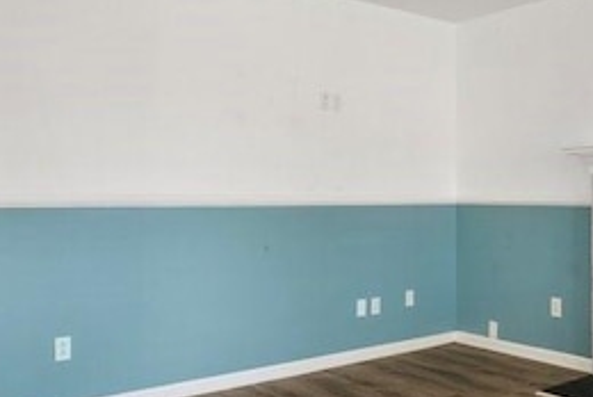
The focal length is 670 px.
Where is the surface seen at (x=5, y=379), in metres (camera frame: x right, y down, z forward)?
(-1.36, 0.89, 3.63)

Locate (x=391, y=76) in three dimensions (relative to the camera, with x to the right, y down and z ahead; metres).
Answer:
(0.72, -0.90, 4.89)

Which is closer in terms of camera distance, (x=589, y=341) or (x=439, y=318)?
(x=589, y=341)

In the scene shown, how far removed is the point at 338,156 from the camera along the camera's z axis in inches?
183

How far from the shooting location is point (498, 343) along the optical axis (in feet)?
15.5

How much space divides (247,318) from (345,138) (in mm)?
1382

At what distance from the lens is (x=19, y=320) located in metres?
3.67

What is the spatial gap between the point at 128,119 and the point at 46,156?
17.9 inches

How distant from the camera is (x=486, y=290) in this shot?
4840mm

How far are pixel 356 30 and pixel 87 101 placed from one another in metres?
1.88

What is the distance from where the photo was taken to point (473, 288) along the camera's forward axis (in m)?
4.96

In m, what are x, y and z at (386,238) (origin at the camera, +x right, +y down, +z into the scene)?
(0.68, 0.29, 4.81)

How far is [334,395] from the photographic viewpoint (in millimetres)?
3907

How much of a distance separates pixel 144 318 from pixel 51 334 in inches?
18.2

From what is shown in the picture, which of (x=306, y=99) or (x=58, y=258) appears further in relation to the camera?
(x=306, y=99)

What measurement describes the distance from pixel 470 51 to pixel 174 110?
7.71 feet

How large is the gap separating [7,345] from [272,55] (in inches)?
85.9

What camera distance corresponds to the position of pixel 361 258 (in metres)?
4.69

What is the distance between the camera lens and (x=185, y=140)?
13.5 feet

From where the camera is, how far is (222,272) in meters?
4.20

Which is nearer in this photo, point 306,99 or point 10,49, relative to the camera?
point 10,49
